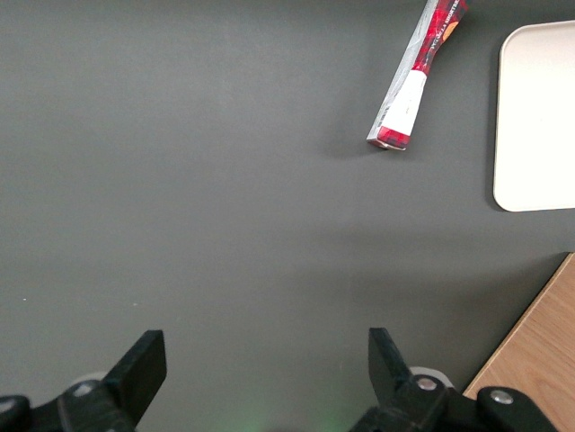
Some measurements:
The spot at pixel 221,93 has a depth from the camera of 537 mm.
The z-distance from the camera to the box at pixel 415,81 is 417 mm.
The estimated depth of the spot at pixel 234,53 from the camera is 523 mm.
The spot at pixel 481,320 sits 592 mm from the camera.
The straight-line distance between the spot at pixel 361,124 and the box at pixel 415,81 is 126 mm.
